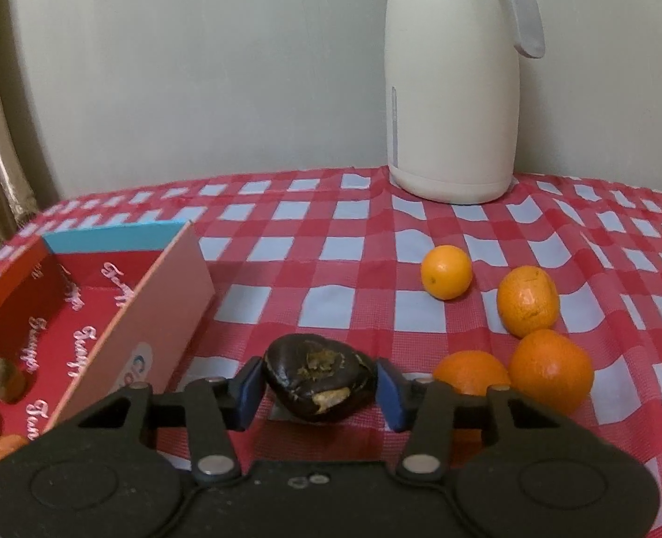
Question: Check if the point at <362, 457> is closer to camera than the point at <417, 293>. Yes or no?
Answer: Yes.

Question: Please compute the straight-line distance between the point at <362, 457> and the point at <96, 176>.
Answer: Roughly 61.1 cm.

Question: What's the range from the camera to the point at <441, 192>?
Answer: Roughly 29.7 cm.

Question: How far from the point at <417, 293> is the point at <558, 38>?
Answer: Roughly 37.4 cm.

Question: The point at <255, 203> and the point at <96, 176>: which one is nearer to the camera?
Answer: The point at <255, 203>.

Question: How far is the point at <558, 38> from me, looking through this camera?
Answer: Roughly 28.0 cm.

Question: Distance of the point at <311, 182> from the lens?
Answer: Roughly 36.8 cm.

